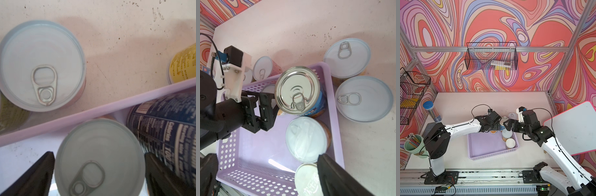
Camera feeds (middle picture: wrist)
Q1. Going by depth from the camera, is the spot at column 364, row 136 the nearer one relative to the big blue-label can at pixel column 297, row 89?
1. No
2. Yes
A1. 1

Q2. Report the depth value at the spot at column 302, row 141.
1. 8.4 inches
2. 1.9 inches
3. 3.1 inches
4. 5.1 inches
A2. 1

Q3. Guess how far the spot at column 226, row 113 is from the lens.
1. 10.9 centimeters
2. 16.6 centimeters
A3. 2

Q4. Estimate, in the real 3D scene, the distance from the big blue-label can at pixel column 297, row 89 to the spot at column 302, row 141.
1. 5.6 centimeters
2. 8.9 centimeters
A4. 2

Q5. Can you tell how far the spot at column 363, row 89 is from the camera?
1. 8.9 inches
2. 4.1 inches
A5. 1

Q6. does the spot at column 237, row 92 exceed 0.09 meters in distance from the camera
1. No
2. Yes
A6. 2

